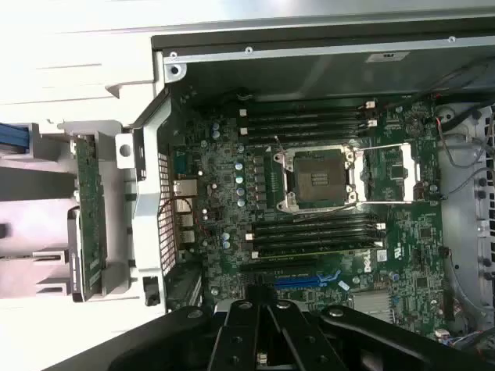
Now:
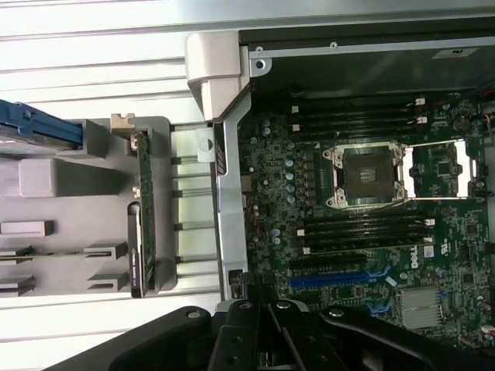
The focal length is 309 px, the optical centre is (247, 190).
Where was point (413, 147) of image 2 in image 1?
[364, 150]
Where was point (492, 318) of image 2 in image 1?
[446, 322]
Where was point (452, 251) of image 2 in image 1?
[406, 255]
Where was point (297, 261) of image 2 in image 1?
[248, 265]
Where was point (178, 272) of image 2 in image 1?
[131, 275]
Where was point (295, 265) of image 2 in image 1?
[246, 268]
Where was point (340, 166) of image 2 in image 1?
[291, 170]
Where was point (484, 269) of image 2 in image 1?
[438, 273]
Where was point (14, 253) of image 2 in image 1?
out of view
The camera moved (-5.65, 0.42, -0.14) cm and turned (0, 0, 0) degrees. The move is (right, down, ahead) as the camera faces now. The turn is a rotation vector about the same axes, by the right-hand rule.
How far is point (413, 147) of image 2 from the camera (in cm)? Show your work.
Match in image 1: (364, 150)
Lens distortion: small
With the camera's turn undone = (364, 150) rotated by (0, 0, 0) degrees = (364, 150)
Parallax in x = 364 - 413 = -49 px
Pixels from centre = 364 - 247 = 117 px
Depth = (focal length · move right - pixels from centre · move ahead) / parallax = (309 · (-5.65) - 117 · (-0.14)) / (-49) = (-1745.85 - (-16.38)) / (-49) = -1729.47 / (-49) = 35.3 cm
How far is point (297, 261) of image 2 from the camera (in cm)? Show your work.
Match in image 1: (248, 265)
Lens distortion: small
With the camera's turn undone = (248, 265) rotated by (0, 0, 0) degrees = (248, 265)
Parallax in x = 248 - 297 = -49 px
Pixels from centre = 248 - 247 = 1 px
Depth = (focal length · move right - pixels from centre · move ahead) / parallax = (309 · (-5.65) - 1 · (-0.14)) / (-49) = (-1745.85 - (-0.14)) / (-49) = -1745.71 / (-49) = 35.6 cm
